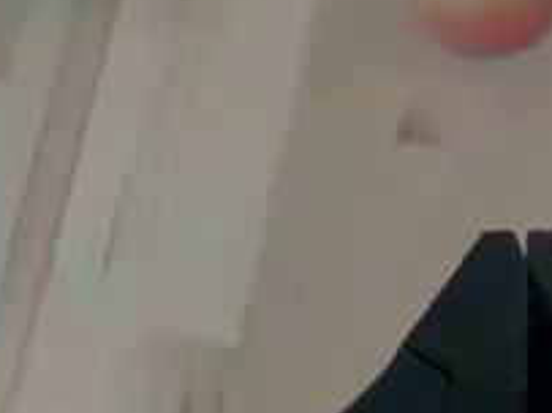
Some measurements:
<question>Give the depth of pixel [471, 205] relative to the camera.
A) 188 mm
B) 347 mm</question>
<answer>B) 347 mm</answer>
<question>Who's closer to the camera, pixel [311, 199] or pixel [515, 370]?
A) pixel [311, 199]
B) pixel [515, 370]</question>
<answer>B) pixel [515, 370]</answer>
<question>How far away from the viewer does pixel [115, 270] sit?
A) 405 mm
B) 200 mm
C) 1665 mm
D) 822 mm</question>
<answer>A) 405 mm</answer>
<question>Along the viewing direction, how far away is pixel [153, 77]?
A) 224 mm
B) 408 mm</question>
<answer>B) 408 mm</answer>
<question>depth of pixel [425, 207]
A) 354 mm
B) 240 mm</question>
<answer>A) 354 mm</answer>
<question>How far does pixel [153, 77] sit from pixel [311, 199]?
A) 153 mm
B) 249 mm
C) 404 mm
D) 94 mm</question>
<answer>D) 94 mm</answer>
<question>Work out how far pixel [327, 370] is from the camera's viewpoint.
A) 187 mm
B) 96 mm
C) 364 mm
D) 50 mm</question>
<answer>C) 364 mm</answer>
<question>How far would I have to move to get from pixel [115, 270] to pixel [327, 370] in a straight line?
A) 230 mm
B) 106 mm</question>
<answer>B) 106 mm</answer>
